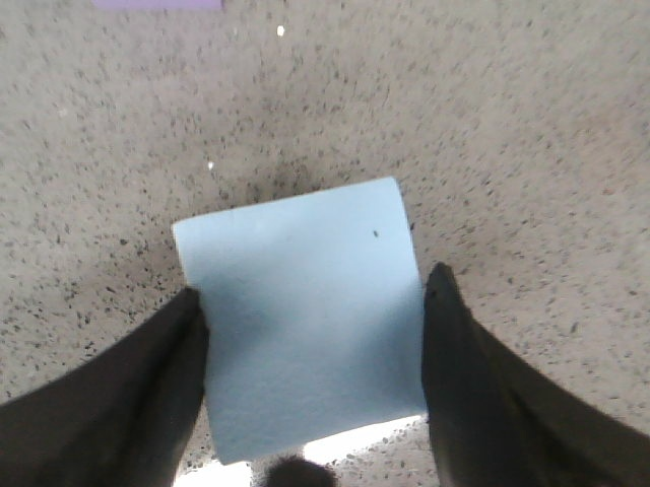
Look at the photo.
Out of the point at <360, 264> and the point at <220, 131>, which one is the farther away? Answer in a sentence.
The point at <220, 131> is further away.
Give me the depth of the point at <47, 303>. Measure in cm. No need to be exact. Answer in a sentence.
It's about 22 centimetres away.
What's the distance between the point at <360, 264> and the point at <314, 349>? Measure in cm. No need to be exact. Tell me briefly.
~2 centimetres
What depth does the camera see the point at <33, 158> at? Measure in cm. No need to be exact. Tell me briefly.
Roughly 23 centimetres.
Give me the direct distance from the point at <47, 303> to the point at <220, 131>. Measure in cm. No need to be exact. Tell me briefly.
Around 11 centimetres.
Could you work out the distance between the point at <145, 232> and the point at <33, 158>? Measure in cm. No need to be exact. Answer in a sentence.
It's about 6 centimetres.
